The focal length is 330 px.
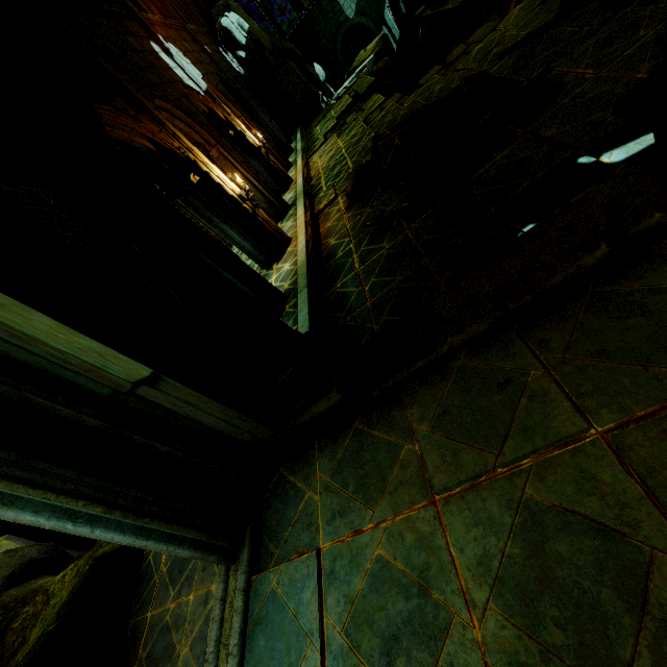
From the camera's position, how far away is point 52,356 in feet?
8.11

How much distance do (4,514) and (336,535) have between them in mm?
2335

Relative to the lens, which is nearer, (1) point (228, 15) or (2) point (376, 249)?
(2) point (376, 249)

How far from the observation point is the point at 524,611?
1.73 meters

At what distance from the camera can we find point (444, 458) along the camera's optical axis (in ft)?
7.97

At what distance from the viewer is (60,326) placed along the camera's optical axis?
231 cm

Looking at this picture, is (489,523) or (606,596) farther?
(489,523)

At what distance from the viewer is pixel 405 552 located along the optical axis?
90.0 inches

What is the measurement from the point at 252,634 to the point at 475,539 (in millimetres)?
2040

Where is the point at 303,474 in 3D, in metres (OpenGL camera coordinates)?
(-0.30, -1.44, -3.40)

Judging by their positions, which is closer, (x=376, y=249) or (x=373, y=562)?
(x=373, y=562)

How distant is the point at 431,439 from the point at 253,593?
2099 mm

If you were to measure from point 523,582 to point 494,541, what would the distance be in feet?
0.73

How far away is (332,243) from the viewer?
827 centimetres

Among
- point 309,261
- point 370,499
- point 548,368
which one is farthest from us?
point 309,261

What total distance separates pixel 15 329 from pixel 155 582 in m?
4.62

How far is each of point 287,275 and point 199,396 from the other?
19.2 feet

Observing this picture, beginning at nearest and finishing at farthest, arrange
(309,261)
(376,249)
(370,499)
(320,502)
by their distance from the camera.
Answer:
1. (370,499)
2. (320,502)
3. (376,249)
4. (309,261)

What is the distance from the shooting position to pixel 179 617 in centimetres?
421

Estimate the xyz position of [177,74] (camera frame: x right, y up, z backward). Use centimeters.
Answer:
(-506, 840, -1082)

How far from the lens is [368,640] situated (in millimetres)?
2145

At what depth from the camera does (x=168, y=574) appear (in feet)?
16.0

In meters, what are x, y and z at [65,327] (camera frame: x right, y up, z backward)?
(-1.86, 0.04, -2.32)
